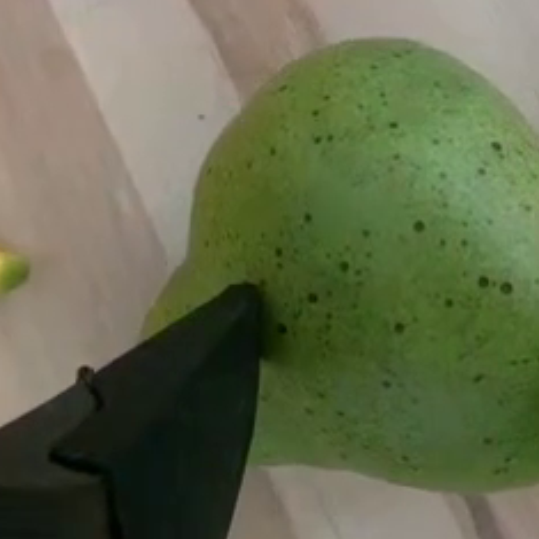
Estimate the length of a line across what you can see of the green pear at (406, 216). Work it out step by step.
Physical span ≈ 6.6 cm
Endpoints: (370, 475), (430, 46)
Span in the image = sqrt((430 - 370)^2 + (475 - 46)^2) = 433 px
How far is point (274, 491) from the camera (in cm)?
17.0
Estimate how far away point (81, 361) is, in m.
0.17
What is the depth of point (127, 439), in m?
0.06
